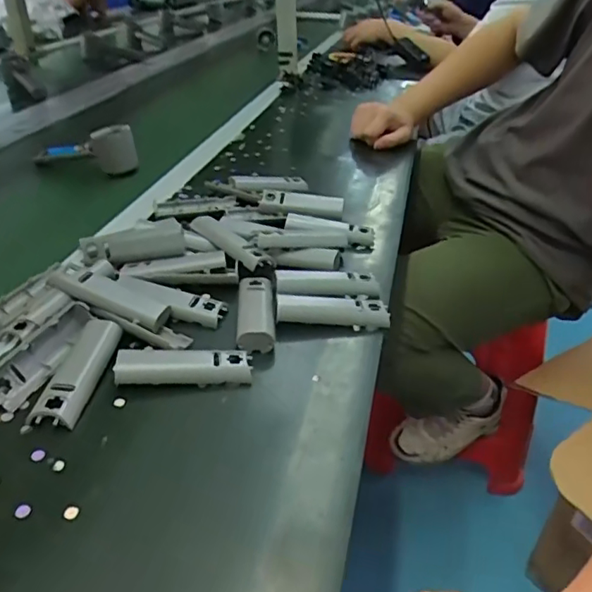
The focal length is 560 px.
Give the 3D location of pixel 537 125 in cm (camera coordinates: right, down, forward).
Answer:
(37.1, -26.3, 86.2)

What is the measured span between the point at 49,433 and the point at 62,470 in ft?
0.112

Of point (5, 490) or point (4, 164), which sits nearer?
point (5, 490)

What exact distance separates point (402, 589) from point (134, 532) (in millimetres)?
1213

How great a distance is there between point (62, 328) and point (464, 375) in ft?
2.580

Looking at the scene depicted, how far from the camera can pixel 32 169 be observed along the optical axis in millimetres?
908

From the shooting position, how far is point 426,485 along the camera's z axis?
4.511 ft

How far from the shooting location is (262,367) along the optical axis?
1.549 ft

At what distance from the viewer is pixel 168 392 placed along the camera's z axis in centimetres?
43.2

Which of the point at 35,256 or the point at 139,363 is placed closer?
the point at 139,363

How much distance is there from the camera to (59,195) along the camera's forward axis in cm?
91.2

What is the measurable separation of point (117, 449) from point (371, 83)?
52.28 inches

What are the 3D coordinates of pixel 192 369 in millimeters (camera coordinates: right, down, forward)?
(-81, 58, 440)

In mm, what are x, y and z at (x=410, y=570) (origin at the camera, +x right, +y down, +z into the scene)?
(283, 679, 1387)

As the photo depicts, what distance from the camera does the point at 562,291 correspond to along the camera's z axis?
980mm

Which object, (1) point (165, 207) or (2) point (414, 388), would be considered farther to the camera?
(2) point (414, 388)

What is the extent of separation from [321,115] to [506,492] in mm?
977

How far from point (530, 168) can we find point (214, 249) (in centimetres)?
59.4

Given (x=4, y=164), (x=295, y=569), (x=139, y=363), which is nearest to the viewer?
(x=295, y=569)

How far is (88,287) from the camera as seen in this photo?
0.496 m

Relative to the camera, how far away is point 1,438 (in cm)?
39.1

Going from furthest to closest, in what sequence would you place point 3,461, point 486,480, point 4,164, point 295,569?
point 486,480, point 4,164, point 3,461, point 295,569

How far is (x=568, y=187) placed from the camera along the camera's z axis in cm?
89.4
